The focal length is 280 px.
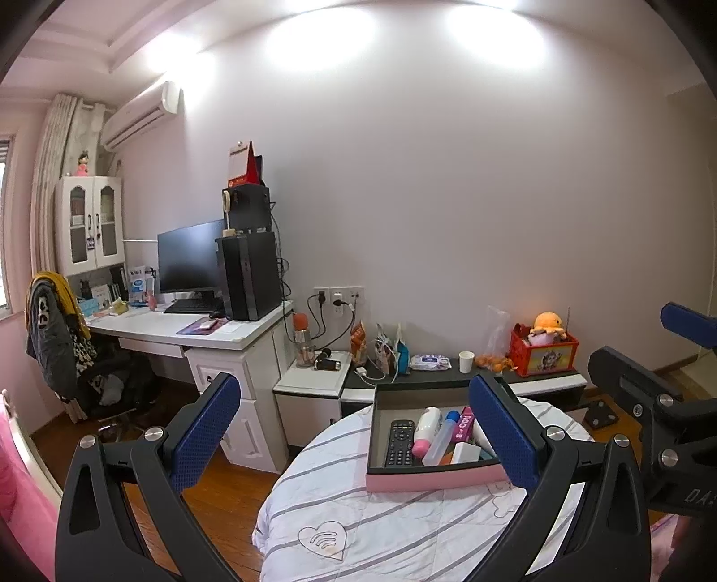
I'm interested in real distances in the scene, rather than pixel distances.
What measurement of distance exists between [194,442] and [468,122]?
1.462 metres

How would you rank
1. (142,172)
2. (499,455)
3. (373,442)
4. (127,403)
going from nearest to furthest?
(499,455) < (373,442) < (127,403) < (142,172)

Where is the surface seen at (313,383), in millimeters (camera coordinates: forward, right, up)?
(1158, -168, -386)

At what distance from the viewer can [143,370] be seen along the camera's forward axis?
1249 millimetres

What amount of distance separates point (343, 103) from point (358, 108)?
0.084 metres

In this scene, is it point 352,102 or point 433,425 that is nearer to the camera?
point 433,425

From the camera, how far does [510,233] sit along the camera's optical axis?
1139 millimetres

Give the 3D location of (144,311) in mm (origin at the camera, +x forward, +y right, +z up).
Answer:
(1399, -1320, -107)

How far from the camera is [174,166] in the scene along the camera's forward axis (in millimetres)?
1375

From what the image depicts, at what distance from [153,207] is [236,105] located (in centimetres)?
88.2

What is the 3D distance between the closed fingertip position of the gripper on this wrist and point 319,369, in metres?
1.186

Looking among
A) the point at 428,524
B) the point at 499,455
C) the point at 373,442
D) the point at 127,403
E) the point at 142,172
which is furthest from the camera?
the point at 142,172

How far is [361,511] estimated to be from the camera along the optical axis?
0.301 m

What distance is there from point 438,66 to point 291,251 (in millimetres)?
1279

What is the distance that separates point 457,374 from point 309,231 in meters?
0.988

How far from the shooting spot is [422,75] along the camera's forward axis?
3.407ft

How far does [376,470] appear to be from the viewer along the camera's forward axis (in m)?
0.329

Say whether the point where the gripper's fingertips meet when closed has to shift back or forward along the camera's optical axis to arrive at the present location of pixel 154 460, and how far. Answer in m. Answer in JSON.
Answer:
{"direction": "back", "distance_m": 0.078}

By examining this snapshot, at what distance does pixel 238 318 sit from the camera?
3.676ft

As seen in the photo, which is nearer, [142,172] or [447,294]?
[447,294]

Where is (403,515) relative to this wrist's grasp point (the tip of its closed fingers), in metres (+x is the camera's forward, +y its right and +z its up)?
(0.157, 0.073, -0.270)

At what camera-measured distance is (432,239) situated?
1226mm

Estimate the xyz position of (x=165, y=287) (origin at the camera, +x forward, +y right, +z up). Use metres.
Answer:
(1.375, -1.109, 0.044)

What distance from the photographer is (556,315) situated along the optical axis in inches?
42.37

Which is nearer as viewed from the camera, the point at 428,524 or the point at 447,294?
the point at 428,524

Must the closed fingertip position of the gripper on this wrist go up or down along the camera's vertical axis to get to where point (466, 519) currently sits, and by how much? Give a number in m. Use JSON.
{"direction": "down", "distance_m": 0.272}

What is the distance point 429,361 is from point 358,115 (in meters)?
1.257
